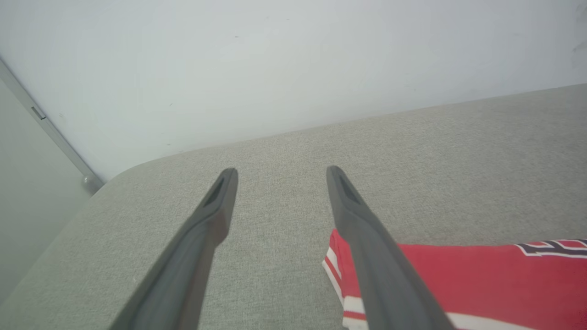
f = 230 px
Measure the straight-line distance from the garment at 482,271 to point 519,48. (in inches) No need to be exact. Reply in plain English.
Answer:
Estimated: 26 in.
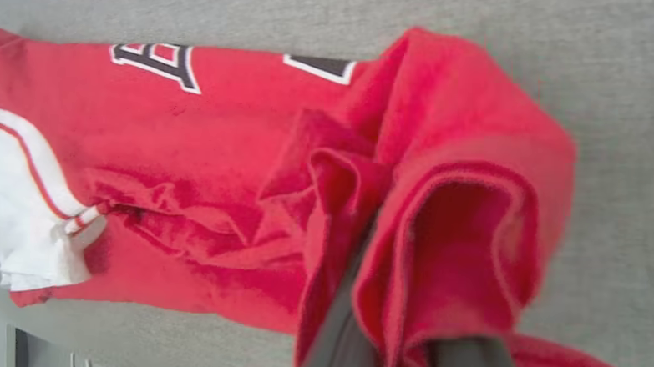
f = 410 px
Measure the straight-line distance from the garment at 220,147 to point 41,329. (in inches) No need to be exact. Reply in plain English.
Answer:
Estimated: 10 in.
